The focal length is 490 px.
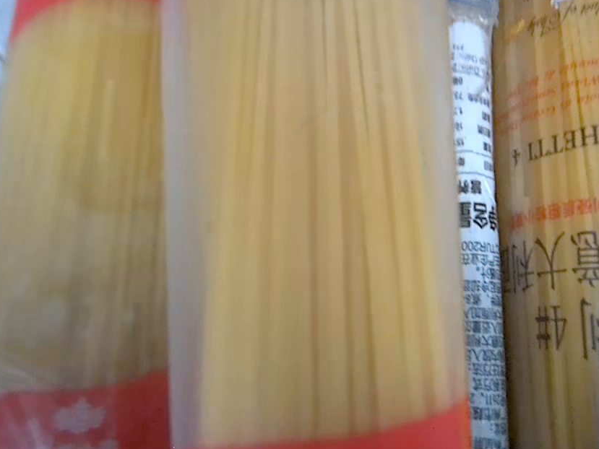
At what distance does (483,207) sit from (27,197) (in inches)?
5.31

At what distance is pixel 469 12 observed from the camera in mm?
168

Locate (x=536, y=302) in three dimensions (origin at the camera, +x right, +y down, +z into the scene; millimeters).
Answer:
(70, 21, 138)

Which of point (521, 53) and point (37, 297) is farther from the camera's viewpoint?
point (521, 53)

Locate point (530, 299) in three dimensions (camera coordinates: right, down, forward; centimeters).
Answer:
(6.9, 2.1, 14.0)

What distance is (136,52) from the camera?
6.04 inches

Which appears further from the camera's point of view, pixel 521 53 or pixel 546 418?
pixel 521 53

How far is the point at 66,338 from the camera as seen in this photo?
0.435 feet

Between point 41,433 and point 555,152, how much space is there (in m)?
0.16

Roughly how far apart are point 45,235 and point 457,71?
5.36 inches

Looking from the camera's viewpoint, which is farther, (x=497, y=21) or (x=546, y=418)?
(x=497, y=21)

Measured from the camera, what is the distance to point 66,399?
0.421ft

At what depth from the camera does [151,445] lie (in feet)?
0.42

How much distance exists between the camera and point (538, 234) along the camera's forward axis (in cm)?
14.2

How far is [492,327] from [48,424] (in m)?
0.12

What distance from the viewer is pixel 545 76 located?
0.15 metres

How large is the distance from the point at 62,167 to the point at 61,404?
59mm

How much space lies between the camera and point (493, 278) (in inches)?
5.81

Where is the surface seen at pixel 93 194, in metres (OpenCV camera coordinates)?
(-0.057, -0.008, 0.142)

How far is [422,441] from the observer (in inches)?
2.40

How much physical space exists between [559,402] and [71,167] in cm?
14.9
